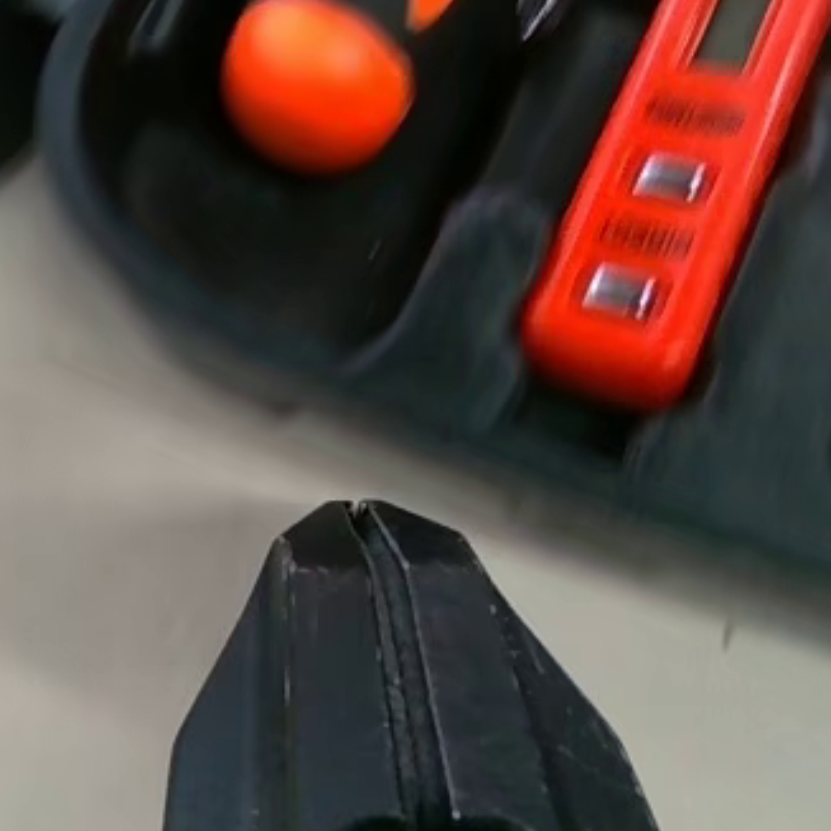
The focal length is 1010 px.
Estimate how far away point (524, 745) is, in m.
0.063
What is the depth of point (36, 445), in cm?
11.0
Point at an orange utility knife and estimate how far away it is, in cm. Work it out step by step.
Pixel: (623, 306)
Edges: (623, 93), (779, 154)
Span in pixels = √((779 - 623)² + (154 - 93)²) = 168 px
Physical span ≈ 1.7 cm
Depth = focal length × physical span / span in pixels = 1010 × 1.7 / 168 = 10.2 cm
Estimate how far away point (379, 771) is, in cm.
6.1
